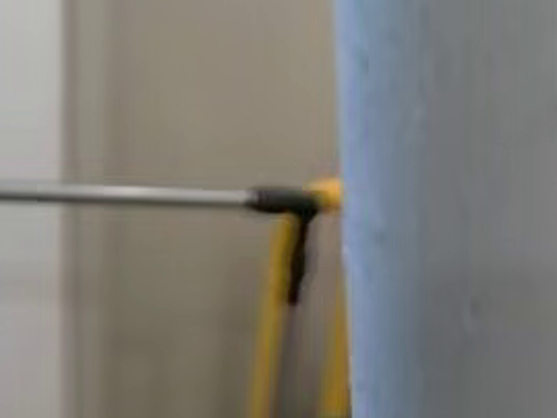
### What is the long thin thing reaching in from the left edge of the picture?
A grey metal rod

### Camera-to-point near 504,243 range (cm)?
5.4 centimetres

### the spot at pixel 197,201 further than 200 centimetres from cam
No

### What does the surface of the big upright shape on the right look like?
It is mostly smooth, with a few faint small marks, and shifts from pale blue to grey.

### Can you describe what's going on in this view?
A blurry indoor view shows a horizontal metal rod with a black end piece, next to some slanted yellow parts. A large blue-grey upright surface fills the right side and hides part of the yellow object. Behind them is a plain beige-grey background with a paler strip at the left.

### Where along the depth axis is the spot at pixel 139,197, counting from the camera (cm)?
77.7 centimetres

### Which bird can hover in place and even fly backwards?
The hummingbird

